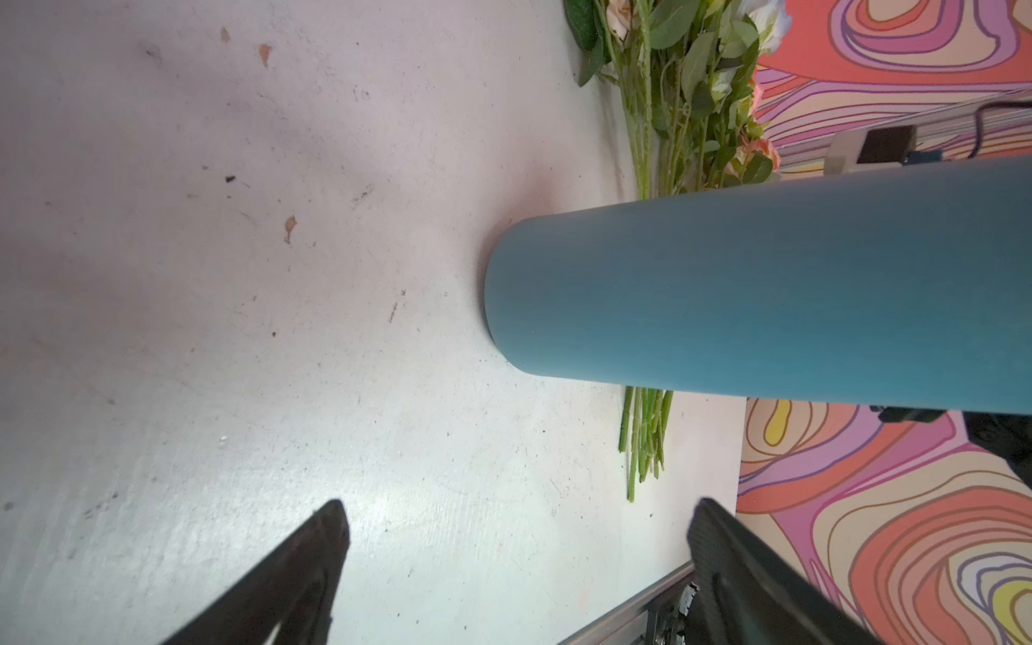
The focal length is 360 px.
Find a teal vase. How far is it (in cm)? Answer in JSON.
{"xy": [754, 291], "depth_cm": 12.6}
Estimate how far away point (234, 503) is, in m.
0.141
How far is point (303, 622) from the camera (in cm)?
7.9
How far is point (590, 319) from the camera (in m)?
0.169
